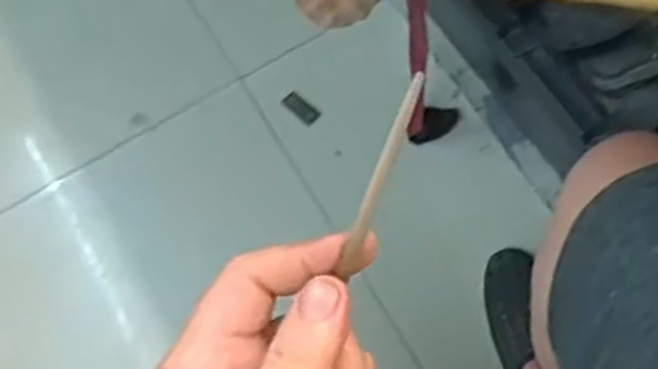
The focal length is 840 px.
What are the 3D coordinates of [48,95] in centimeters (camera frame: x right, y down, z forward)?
(-39.0, -13.4, 131.8)

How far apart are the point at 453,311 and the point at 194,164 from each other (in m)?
0.40

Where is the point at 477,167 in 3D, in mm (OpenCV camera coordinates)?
(205, -23, 1151)

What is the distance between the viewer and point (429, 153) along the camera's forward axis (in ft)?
3.77

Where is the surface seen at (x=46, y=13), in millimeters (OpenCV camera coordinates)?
(-411, -261, 1359)

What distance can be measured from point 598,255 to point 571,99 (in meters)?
0.26

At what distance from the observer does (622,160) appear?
0.60 metres

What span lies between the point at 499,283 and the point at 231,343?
76.0 cm

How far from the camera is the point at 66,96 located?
1308mm

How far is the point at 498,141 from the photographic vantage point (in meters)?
1.16

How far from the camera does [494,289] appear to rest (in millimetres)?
1058

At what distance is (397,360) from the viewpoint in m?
1.09

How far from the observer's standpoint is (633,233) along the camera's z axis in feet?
1.75

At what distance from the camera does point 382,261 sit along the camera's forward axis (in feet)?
3.66

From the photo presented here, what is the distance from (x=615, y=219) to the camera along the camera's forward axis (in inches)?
21.45
